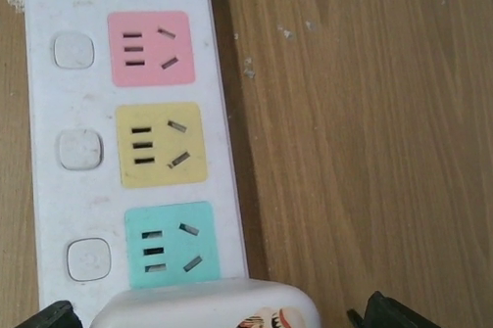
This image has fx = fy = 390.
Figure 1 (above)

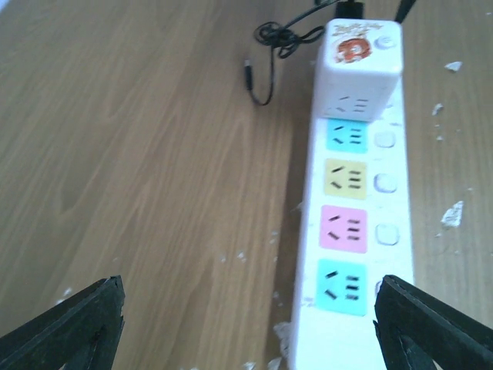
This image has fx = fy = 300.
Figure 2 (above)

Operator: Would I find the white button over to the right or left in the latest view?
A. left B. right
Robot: B
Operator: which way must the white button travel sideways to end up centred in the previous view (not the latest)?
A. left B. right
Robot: B
